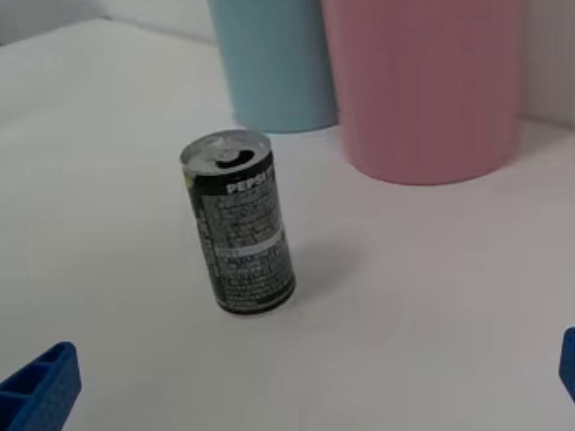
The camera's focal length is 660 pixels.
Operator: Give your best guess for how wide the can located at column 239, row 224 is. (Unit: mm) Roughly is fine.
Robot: 49 mm
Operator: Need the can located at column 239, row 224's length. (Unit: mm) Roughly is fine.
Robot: 113 mm
